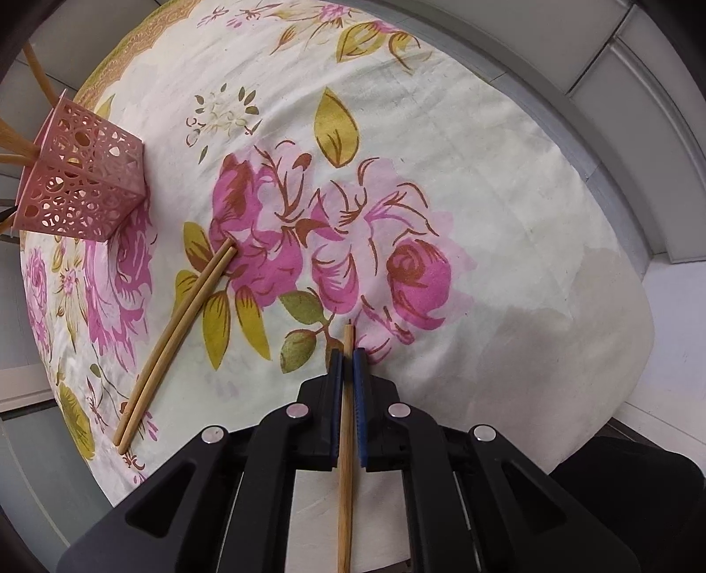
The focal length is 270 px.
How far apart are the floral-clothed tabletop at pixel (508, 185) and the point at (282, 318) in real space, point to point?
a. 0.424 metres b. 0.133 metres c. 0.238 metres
b
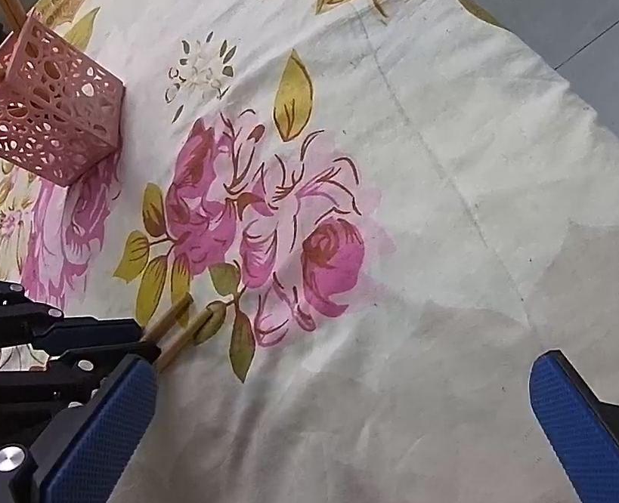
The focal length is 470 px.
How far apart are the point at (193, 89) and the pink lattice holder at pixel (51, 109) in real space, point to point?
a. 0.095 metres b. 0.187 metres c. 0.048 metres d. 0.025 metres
a
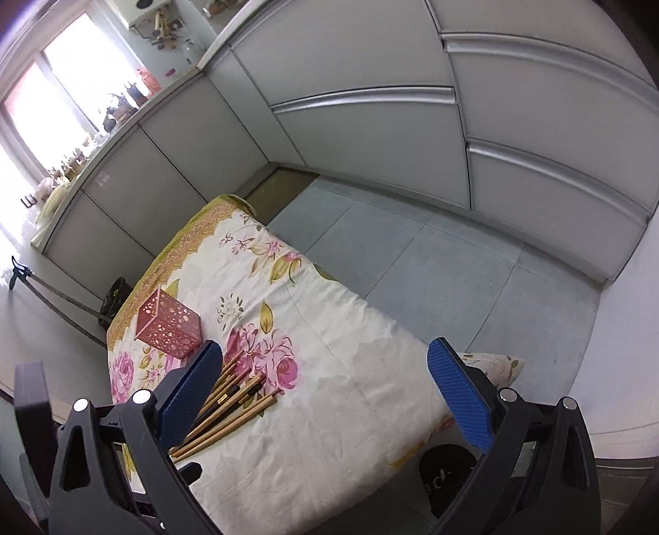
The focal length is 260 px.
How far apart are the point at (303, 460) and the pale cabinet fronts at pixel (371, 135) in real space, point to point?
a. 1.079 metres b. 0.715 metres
b
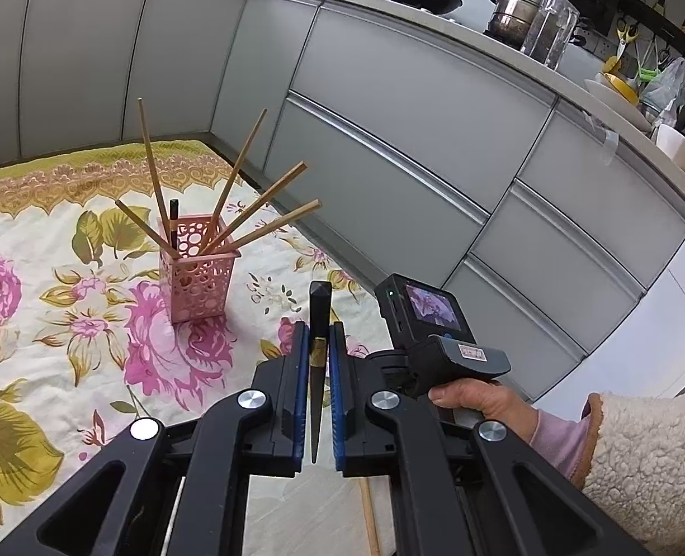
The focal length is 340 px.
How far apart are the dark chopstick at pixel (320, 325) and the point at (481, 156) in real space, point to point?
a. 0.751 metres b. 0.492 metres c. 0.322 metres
a
